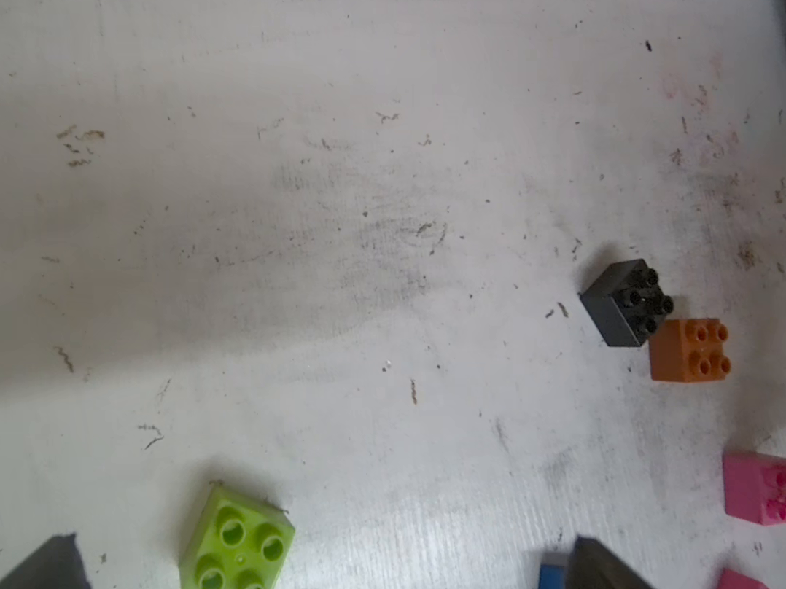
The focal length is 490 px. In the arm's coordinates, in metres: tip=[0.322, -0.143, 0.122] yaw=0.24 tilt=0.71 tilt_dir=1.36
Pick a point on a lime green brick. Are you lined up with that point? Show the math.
Lime green brick: pixel (237, 552)
Going straight down, the gripper lands at: (229, 464)
Gap right in the image ≈ 0.000 m
Gap up in the image ≈ -0.026 m
Image right, in the arm's axes = (cos(yaw), sin(yaw)) = (cos(0.24), sin(0.24)) = (0.971, 0.238)
Image up, in the arm's axes = (-sin(yaw), cos(yaw)) = (-0.238, 0.971)
Move = gap right × image right + gap up × image up = 0.000 × (0.971, 0.238) + (-0.026) × (-0.238, 0.971) = (0.006, -0.025) m
New position = tip + move = (0.322, -0.143) + (0.006, -0.025) = (0.328, -0.168) m
Distance to move = √(0.006² + (-0.025)²) = 0.026 m
Lined up (within 0.02 m)? 0.026 ≥ 0.02, so no
